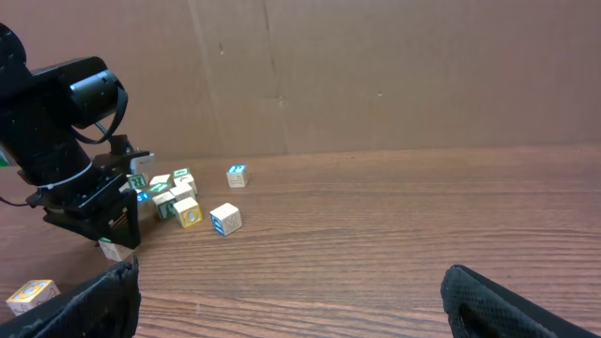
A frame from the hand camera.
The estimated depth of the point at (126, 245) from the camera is 38.1 cm.
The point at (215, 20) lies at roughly 56.3 cm from the camera.
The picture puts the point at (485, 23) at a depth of 48.9 cm.
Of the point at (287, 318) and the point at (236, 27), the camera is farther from the point at (236, 27).
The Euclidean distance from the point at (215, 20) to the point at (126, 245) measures 41.9 cm.
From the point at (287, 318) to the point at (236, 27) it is 49.8 cm.
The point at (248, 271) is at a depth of 35.4 cm.
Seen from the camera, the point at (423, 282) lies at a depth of 30.9 cm.
